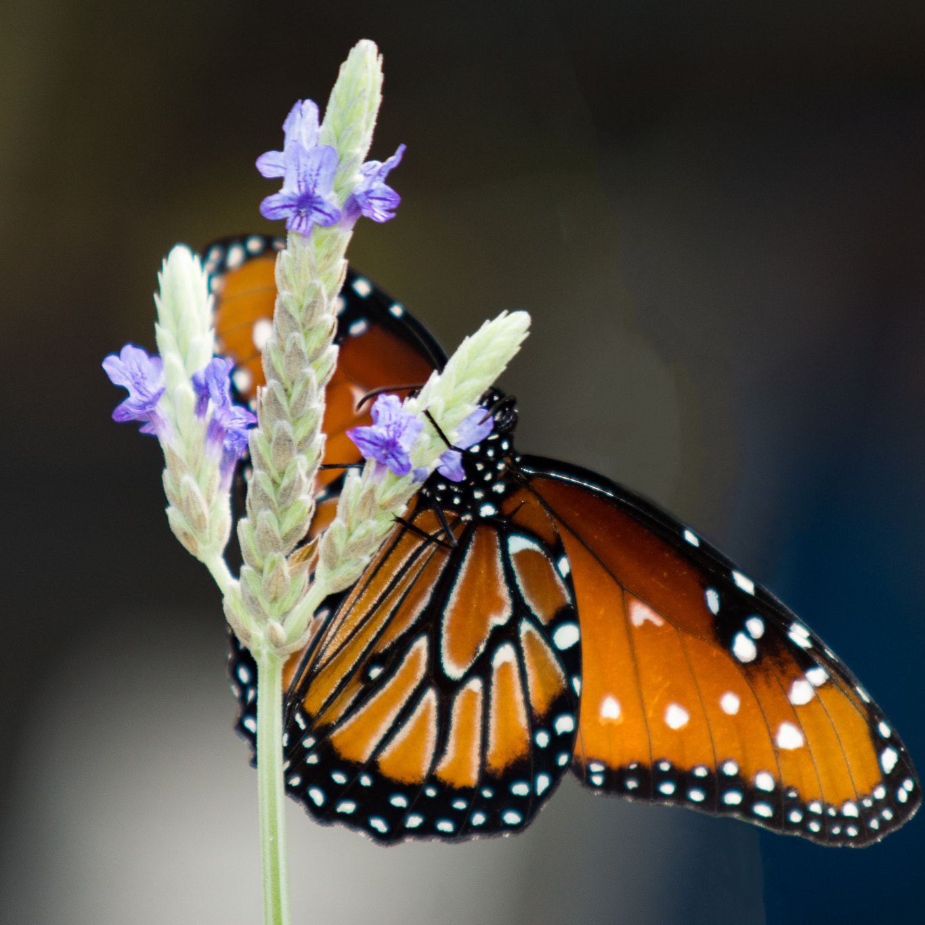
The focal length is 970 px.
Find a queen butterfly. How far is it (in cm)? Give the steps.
Pixel: (543, 641)
Edges: (216, 330), (882, 835)
Size in the image = √((882 − 216)² + (835 − 330)²) = 836 px
Actual size ≈ 7.2 cm
Depth = focal length × actual size / size in the image = 970 × 7.2 / 836 = 8.4 cm
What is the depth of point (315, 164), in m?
0.041
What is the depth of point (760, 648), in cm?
7.8
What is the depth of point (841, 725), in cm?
7.7
